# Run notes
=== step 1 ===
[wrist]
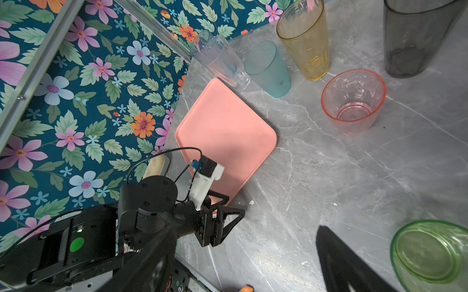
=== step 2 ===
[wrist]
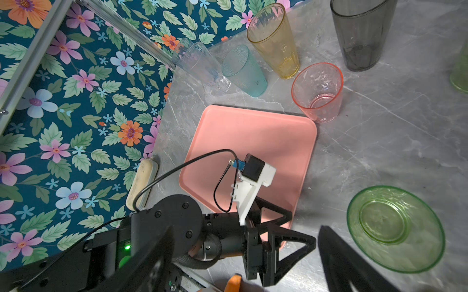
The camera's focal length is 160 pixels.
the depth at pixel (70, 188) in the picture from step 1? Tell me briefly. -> The camera is separated from pixel (70, 188) in the picture from step 1 by 555 millimeters.
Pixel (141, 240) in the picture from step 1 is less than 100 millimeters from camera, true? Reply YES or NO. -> NO
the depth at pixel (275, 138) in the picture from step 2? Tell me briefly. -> Pixel (275, 138) in the picture from step 2 appears at a camera distance of 396 millimeters.
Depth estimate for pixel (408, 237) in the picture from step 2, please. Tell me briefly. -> The distance from the camera to pixel (408, 237) in the picture from step 2 is 231 millimeters.
